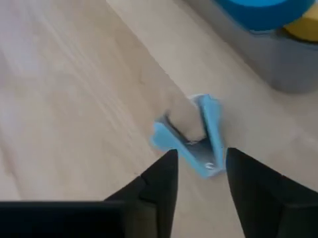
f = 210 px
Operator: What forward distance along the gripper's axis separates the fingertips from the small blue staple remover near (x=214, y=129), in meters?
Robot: 0.040 meters.
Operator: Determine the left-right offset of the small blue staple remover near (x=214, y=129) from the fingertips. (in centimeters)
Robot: Right: 1.3 centimeters.
